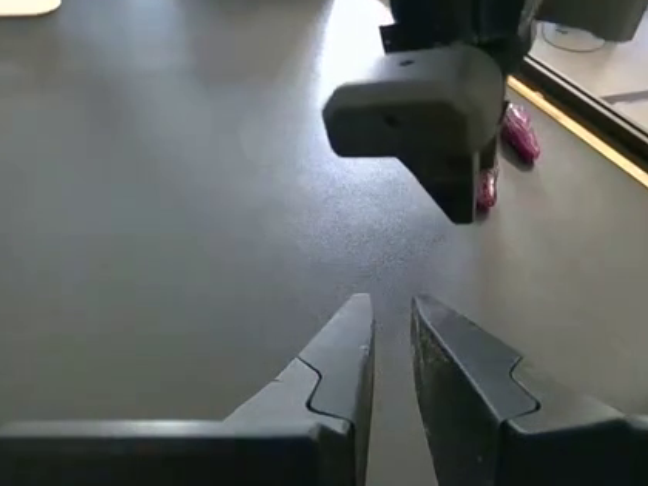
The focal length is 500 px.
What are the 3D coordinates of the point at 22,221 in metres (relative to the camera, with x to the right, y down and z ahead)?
(-0.149, -0.011, 0.256)

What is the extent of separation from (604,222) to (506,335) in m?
0.13

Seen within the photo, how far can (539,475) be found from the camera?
49mm

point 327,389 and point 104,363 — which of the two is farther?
point 104,363

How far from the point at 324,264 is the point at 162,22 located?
30.4 centimetres

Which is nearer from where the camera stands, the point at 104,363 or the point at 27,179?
the point at 104,363

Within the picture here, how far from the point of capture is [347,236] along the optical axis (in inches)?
10.75

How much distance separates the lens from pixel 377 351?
222 millimetres

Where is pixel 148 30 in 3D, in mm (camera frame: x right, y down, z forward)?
(-144, -176, 422)

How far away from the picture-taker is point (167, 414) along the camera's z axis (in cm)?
19.3

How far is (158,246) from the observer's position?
253 mm

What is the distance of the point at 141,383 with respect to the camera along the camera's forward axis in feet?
0.66

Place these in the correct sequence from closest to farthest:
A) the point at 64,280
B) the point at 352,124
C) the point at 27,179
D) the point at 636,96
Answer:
the point at 352,124 < the point at 64,280 < the point at 27,179 < the point at 636,96

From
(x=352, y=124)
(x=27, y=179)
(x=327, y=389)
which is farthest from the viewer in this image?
(x=27, y=179)

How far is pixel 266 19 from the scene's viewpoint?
0.47 metres

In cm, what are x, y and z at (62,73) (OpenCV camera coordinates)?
(-18.2, -11.9, 35.9)

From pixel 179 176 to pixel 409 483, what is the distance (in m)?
0.20

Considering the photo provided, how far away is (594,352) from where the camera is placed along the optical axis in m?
0.23

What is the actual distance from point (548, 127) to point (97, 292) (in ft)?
1.12

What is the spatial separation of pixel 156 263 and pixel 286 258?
0.204 ft

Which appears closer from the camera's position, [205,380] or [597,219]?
[205,380]

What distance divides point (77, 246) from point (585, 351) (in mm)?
249

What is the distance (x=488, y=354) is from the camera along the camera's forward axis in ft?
0.24
